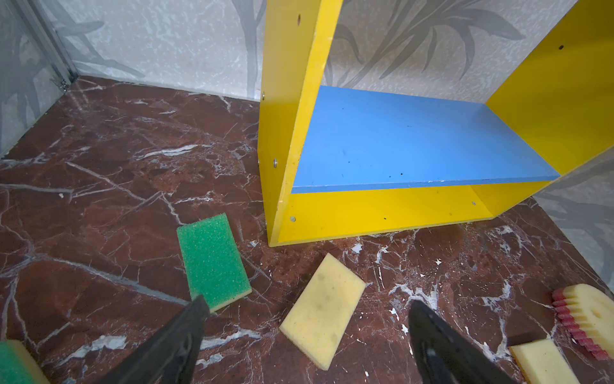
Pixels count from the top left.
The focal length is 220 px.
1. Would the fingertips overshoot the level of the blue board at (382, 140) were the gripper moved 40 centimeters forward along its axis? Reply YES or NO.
YES
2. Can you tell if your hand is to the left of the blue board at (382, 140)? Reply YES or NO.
YES
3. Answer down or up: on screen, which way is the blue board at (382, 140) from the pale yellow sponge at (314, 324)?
Up
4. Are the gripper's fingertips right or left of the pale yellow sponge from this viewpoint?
Left
